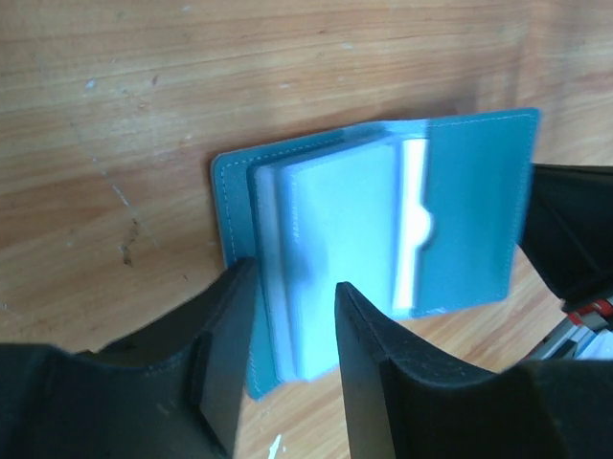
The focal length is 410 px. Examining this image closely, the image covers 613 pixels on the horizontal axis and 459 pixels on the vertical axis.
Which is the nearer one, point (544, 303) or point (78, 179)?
point (78, 179)

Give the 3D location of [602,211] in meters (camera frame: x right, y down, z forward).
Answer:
(0.141, -0.008, 0.201)

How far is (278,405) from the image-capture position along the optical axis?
0.641ft

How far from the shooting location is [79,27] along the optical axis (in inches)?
4.02

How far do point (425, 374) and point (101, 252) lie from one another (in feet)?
0.326

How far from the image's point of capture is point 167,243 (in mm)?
135

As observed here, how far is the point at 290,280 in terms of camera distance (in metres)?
0.155

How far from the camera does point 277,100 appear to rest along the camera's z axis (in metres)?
0.146

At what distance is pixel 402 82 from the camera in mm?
185

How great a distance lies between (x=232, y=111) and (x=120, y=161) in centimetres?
4.0

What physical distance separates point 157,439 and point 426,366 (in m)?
0.046

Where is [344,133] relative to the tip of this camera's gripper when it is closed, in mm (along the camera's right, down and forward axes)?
(21, -59, 19)

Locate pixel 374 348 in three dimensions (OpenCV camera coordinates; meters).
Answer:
(0.014, 0.024, 0.084)

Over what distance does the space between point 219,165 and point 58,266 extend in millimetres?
57

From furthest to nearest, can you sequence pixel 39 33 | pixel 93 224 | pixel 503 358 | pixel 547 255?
pixel 503 358 → pixel 547 255 → pixel 93 224 → pixel 39 33

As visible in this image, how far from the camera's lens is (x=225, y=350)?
110 mm

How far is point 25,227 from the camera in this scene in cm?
10.7

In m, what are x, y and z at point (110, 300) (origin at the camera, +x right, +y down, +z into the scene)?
(-0.062, 0.023, 0.128)

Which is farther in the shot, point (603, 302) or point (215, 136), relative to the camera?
point (603, 302)

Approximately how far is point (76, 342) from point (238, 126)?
0.284 feet

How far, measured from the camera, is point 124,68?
0.111 meters

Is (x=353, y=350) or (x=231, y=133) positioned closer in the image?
(x=353, y=350)

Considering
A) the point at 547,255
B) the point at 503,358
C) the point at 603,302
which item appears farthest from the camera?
the point at 503,358

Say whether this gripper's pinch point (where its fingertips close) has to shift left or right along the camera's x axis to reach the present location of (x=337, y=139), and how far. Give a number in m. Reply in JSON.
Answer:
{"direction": "right", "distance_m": 0.018}

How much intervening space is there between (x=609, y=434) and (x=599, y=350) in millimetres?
619

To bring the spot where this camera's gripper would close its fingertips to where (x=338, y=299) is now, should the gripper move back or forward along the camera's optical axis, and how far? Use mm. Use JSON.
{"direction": "back", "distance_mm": 21}

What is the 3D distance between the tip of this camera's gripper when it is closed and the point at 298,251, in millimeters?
13
